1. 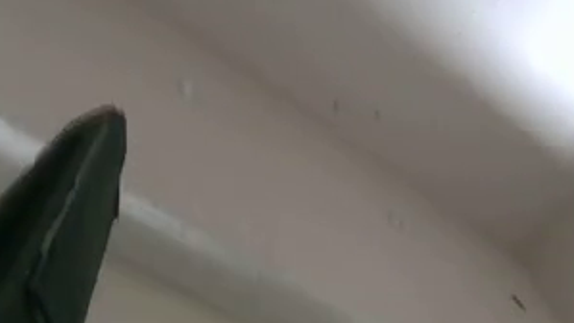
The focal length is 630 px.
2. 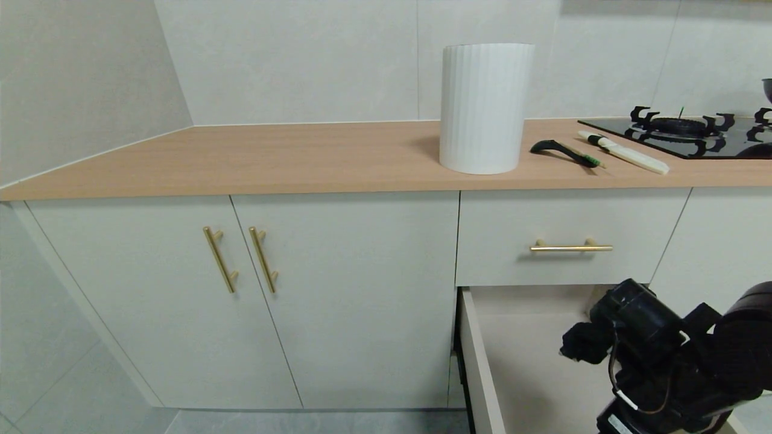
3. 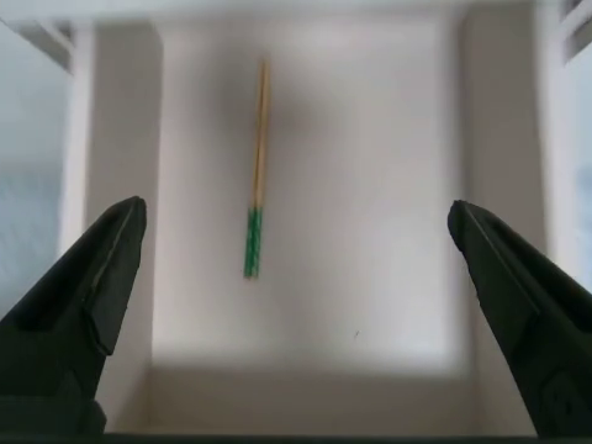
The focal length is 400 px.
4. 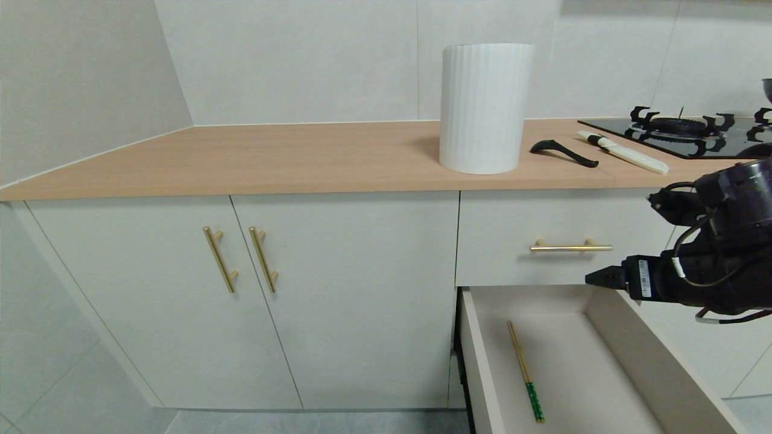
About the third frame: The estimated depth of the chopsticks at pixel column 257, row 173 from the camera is 42.0 cm.
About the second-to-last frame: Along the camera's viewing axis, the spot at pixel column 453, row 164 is 40.8 cm out.
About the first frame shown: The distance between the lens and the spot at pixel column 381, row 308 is 18.6 cm.
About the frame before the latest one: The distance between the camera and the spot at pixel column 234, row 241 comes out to 41.4 cm.
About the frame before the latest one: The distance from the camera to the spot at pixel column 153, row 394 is 39.7 cm.
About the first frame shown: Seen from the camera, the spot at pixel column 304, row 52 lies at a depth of 27.5 cm.
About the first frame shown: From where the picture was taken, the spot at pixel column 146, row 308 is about 14.8 cm away.
